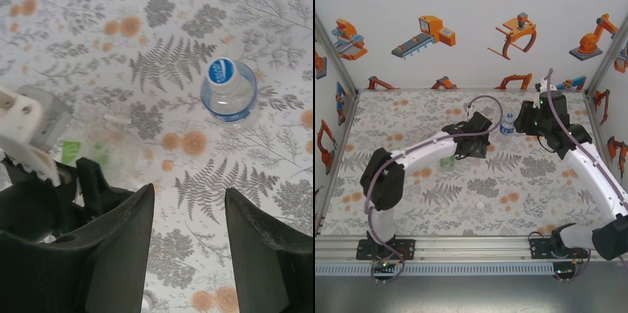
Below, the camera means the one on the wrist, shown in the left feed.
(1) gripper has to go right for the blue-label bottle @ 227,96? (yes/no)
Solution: Yes
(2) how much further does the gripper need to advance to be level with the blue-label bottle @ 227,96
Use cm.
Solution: 14
